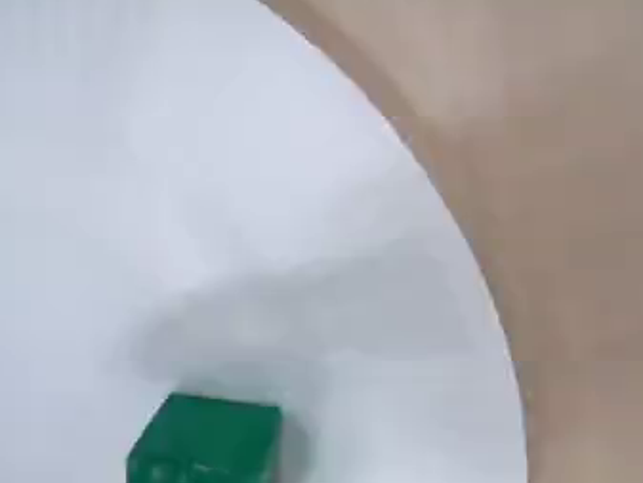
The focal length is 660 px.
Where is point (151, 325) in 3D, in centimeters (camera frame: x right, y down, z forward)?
(-2.9, 1.4, 10.9)

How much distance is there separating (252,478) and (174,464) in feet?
0.038

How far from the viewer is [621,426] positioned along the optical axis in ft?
0.374

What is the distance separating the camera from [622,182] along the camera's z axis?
0.350 feet

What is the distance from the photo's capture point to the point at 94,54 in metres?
0.098

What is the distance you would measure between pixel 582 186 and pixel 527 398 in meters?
0.034

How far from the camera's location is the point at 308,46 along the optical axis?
9.7cm

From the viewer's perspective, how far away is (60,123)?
101 mm

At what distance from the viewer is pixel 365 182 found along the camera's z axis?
0.102 m

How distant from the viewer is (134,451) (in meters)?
0.091

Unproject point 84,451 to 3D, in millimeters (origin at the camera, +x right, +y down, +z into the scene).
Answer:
(-43, 38, 114)

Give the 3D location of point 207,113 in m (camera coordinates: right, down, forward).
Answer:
(-0.017, -0.019, 0.100)

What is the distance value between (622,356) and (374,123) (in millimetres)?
54

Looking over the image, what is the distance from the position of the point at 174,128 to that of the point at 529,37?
0.167ft

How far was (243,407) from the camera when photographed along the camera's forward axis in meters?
0.109

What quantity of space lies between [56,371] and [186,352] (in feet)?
0.080

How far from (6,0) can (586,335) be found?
100 millimetres

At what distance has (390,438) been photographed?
0.365ft
